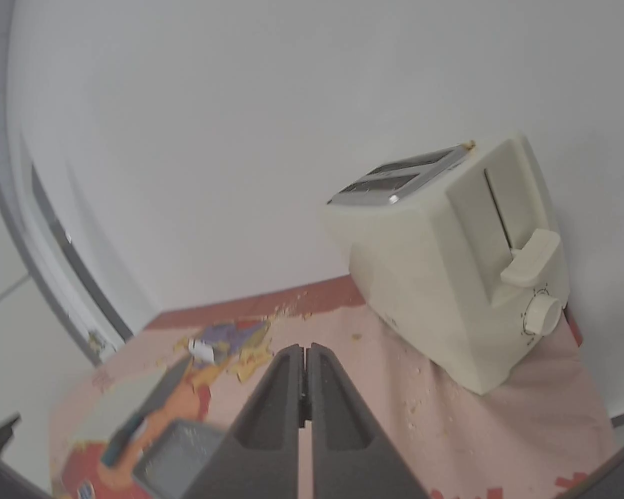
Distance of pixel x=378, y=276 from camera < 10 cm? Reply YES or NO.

NO

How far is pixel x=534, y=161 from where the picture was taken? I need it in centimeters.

About 14.0 cm

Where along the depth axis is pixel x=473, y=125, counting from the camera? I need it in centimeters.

About 26.2 cm

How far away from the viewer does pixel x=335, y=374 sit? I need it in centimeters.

About 7.9 cm

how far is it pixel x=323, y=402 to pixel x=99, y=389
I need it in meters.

About 0.814 m

